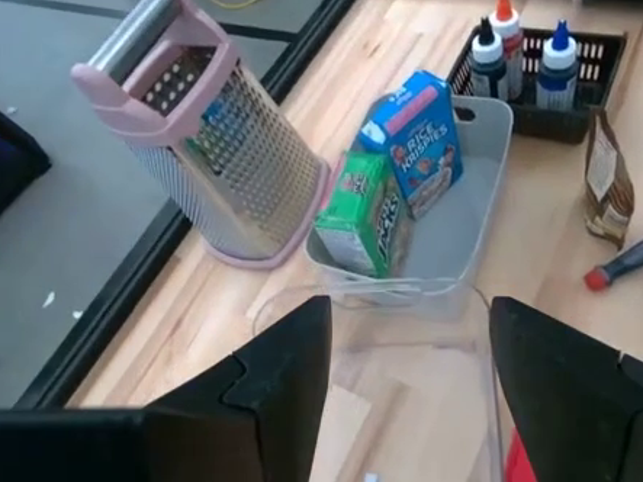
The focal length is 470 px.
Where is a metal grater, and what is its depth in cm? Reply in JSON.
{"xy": [215, 135], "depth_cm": 38.7}
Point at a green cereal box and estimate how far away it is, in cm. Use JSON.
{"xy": [360, 214], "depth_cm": 34.5}
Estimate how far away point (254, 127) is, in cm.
42.3
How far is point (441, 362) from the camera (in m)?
0.40
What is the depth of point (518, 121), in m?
0.47
